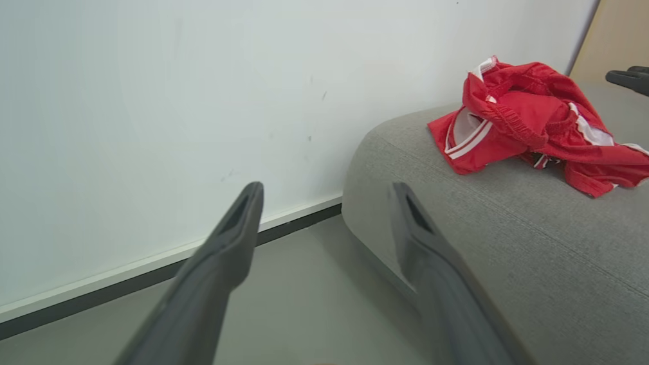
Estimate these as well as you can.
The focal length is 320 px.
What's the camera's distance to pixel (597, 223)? 14.7 in
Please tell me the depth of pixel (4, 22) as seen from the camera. 14.0 in
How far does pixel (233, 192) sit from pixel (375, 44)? 17.7 in
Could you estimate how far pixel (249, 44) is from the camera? 21.2 in
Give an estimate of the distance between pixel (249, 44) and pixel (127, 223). 15.4 in
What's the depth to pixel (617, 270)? 13.3 in
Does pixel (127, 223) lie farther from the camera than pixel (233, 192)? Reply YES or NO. NO
